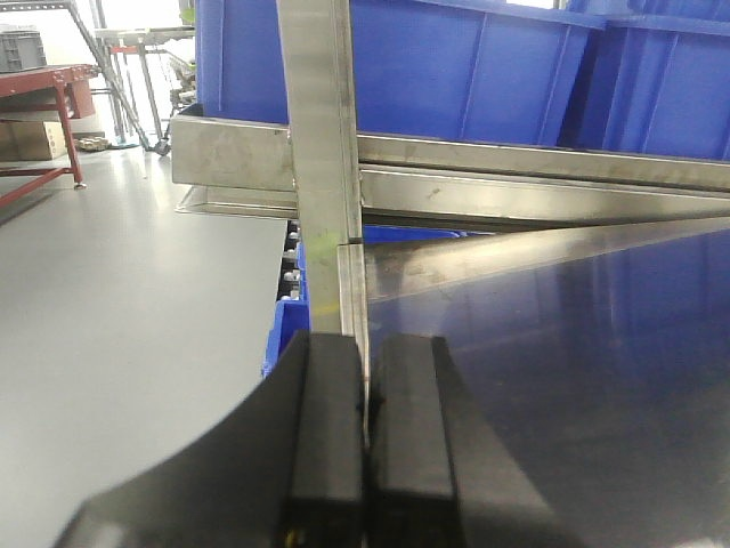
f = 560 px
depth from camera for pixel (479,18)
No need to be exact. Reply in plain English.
Pixel (479,18) sits about 24 in away.
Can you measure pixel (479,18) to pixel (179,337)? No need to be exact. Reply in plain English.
I'd say 57 in.
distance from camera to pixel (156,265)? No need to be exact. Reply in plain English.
91 in.
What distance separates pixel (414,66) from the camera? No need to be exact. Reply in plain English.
That's 24 in.
